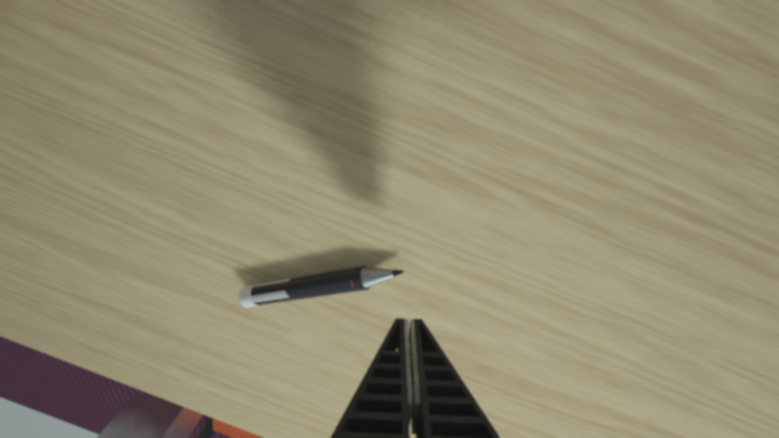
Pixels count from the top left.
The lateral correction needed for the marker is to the left.
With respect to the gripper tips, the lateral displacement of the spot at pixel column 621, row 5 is 2.3 inches to the right.
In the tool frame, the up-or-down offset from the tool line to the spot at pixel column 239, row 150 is 2.4 inches up.
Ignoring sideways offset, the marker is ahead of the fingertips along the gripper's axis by 1.5 inches.
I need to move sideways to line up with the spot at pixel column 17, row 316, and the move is 14.4 inches to the left.
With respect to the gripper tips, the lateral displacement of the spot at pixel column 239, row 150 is 3.0 inches to the left.
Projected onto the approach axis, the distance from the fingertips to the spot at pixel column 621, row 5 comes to 0.6 inches.
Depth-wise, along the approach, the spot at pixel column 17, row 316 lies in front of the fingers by 4.8 inches.
